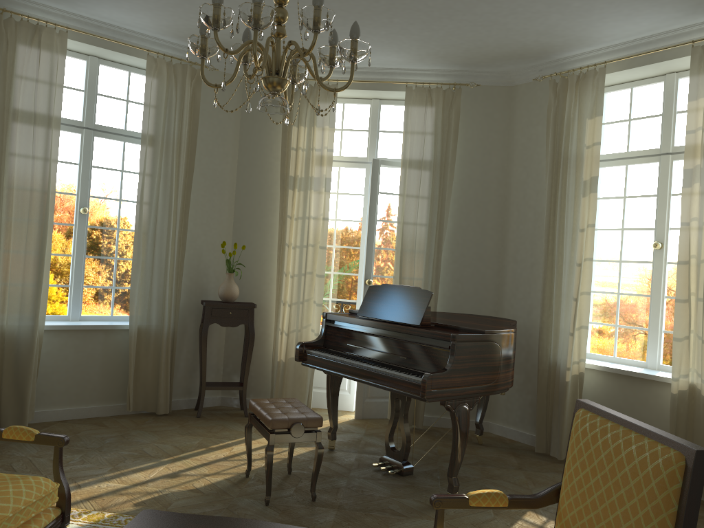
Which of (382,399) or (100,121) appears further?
(382,399)

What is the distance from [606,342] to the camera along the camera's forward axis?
5554mm

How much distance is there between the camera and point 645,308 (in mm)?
5288

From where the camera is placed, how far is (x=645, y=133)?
538cm

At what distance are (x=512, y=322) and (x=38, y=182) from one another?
164 inches

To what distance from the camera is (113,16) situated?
17.5 ft

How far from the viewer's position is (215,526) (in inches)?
93.7

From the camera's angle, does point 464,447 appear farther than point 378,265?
No

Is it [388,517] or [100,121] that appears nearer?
[388,517]

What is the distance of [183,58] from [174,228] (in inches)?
67.3

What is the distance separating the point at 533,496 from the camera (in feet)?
7.72

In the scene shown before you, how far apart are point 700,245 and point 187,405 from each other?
4.85m

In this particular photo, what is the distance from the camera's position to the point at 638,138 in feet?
17.8

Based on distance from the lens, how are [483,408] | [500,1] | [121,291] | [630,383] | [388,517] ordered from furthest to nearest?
[121,291], [483,408], [630,383], [500,1], [388,517]

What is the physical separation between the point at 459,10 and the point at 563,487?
374 cm

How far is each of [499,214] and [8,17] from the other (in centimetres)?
470

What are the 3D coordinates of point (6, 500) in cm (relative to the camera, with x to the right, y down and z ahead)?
(-132, 90, 233)

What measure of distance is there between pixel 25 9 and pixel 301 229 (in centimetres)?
306

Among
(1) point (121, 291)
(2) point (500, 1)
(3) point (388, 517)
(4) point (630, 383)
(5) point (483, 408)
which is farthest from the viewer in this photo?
(1) point (121, 291)

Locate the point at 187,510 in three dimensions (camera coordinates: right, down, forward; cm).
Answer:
(-100, 150, 371)

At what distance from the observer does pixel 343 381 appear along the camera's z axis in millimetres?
6607

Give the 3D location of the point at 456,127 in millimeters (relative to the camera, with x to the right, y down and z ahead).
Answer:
(1033, -1353, 6046)

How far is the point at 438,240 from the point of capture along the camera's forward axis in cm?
600
